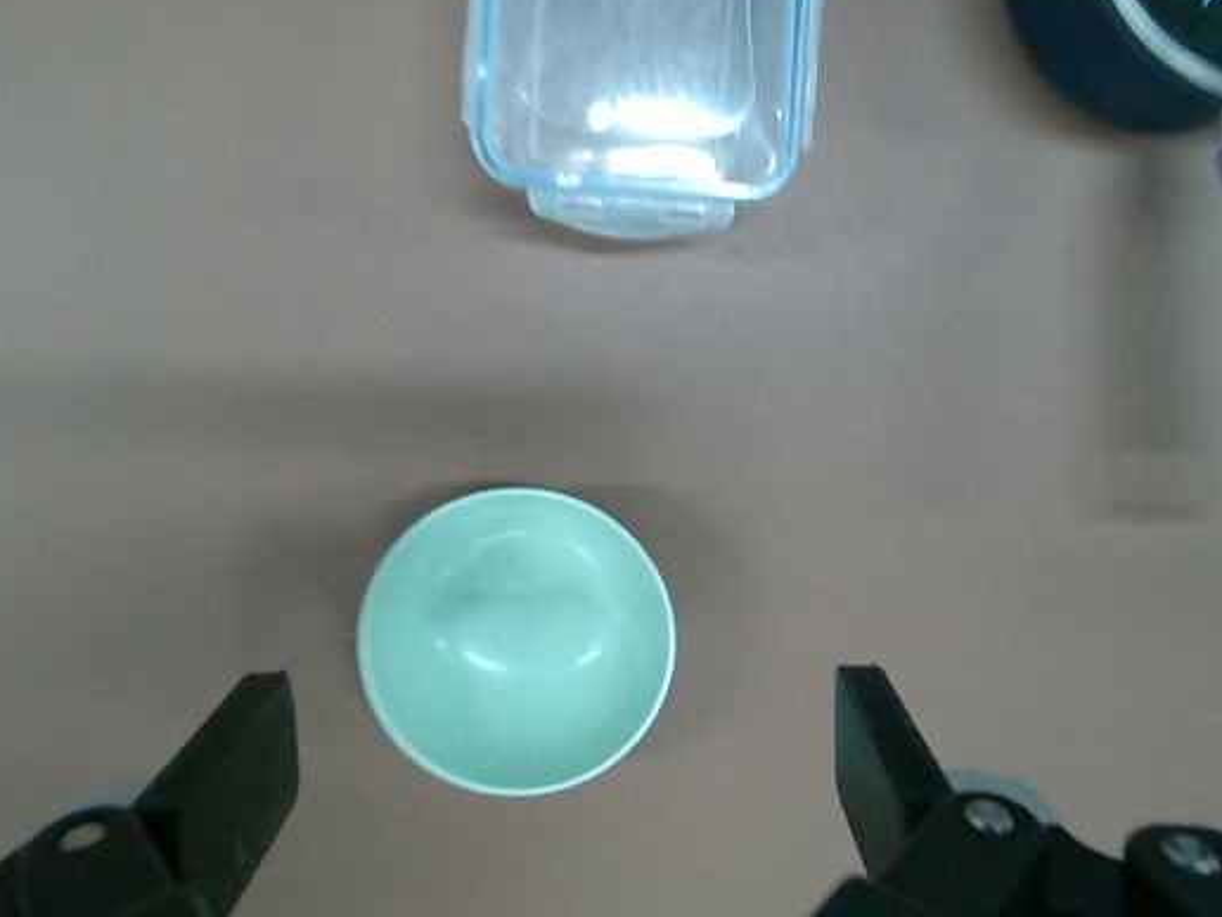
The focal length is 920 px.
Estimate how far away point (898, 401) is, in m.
0.444
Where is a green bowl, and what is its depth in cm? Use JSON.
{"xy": [519, 643], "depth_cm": 43.8}
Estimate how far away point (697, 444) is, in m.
0.443
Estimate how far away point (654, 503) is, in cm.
44.4
